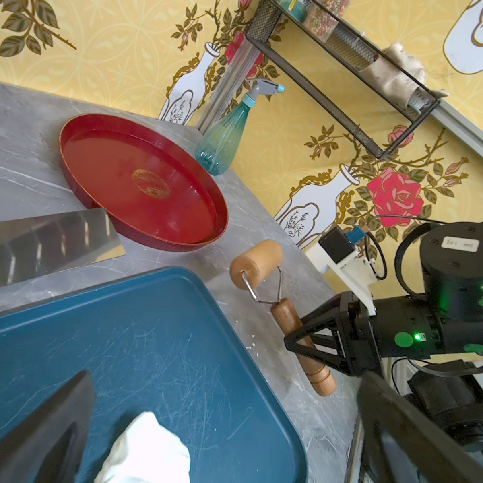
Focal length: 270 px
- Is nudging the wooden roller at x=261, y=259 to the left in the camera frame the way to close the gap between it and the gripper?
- Yes
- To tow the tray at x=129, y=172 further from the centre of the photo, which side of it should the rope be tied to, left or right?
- Left
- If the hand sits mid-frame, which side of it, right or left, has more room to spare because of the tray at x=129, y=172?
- Right
